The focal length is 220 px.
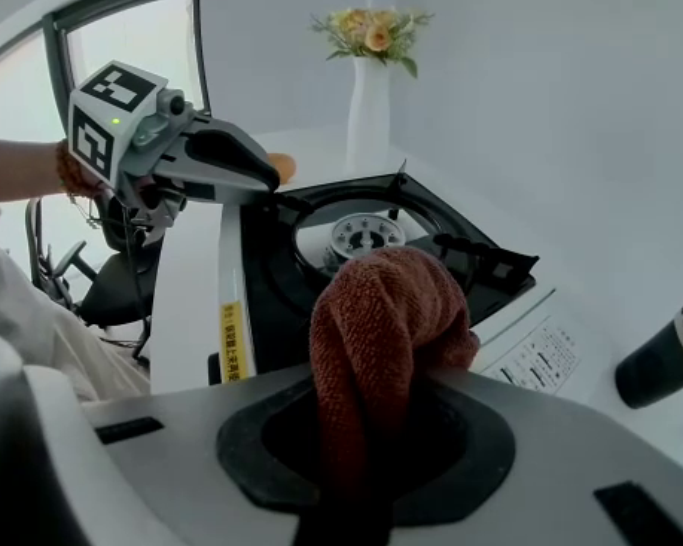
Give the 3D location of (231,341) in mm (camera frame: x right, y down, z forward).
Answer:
(-68, 43, 133)

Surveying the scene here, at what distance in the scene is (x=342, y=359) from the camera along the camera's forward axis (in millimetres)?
76

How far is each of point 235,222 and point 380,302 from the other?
18.8cm

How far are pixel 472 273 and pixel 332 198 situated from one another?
0.501 ft

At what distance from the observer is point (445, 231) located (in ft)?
0.629

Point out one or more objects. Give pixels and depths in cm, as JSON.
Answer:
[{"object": "rust-red cloth", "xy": [378, 316], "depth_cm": 7.5}]

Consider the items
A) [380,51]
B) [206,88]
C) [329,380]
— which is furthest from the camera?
[206,88]

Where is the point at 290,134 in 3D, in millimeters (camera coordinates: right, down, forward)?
(-180, -458, 667)

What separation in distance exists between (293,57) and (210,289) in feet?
3.910

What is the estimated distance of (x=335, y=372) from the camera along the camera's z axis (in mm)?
74

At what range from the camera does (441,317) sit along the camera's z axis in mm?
97

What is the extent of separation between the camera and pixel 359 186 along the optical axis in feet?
0.796

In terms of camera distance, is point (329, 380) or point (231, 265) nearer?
point (329, 380)

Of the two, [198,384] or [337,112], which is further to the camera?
[337,112]

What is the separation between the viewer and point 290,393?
2.98 inches

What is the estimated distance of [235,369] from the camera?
0.398 ft

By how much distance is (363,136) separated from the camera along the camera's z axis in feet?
1.331

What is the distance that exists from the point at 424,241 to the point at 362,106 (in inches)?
13.77
